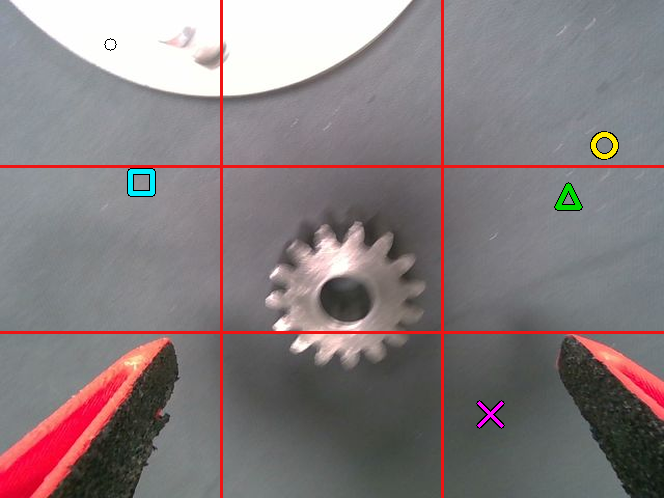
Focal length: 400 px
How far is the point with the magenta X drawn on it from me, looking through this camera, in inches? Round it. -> Approx. 6 in
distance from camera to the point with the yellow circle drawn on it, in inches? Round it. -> Approx. 5 in
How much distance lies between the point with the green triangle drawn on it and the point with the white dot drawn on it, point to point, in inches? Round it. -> Approx. 5 in
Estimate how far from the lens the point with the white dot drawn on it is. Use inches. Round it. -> Approx. 4 in
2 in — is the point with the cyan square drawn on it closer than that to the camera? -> No
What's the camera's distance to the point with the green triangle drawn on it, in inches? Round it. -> Approx. 5 in
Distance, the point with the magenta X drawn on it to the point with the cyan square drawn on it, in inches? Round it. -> Approx. 6 in
